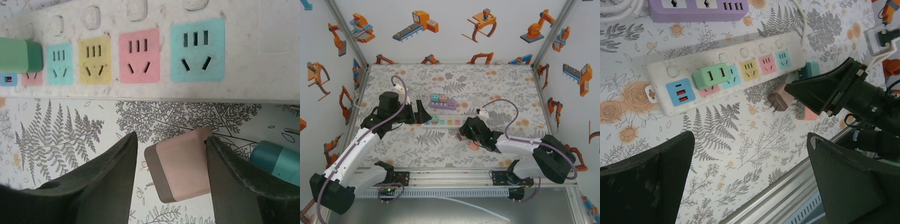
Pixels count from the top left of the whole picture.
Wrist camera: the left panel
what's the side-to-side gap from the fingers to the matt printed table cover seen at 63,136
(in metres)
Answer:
0.113 metres left to line up with the matt printed table cover seen at 63,136.
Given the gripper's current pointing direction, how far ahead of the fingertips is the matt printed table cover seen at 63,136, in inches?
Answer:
2.6 inches along the approach axis.
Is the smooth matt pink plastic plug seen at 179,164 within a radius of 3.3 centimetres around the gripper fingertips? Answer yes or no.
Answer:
yes
